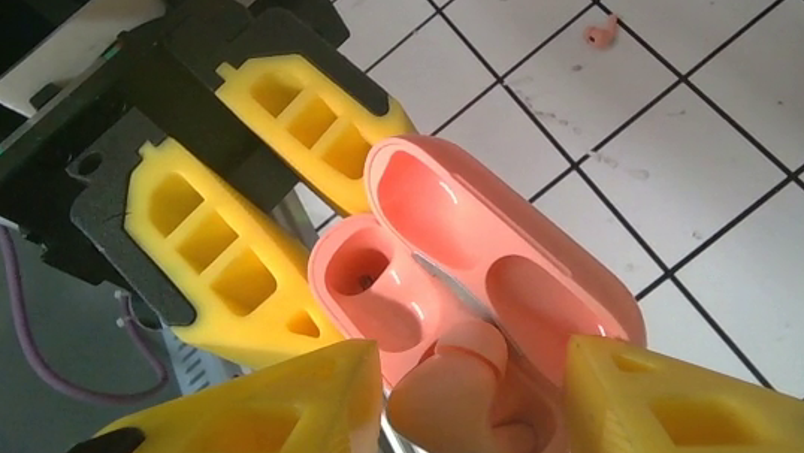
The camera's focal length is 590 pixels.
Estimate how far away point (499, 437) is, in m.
0.095
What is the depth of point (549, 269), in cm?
9.0
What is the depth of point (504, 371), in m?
0.099
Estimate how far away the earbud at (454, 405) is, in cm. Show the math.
Actual size ≈ 1.7 cm
Opposite edges: (394, 424), (497, 392)
Size in pixels = √((497 - 394)² + (424 - 392)²) = 108 px
Depth = focal length · actual size / size in pixels = 590 · 1.7 / 108 = 9.3 cm
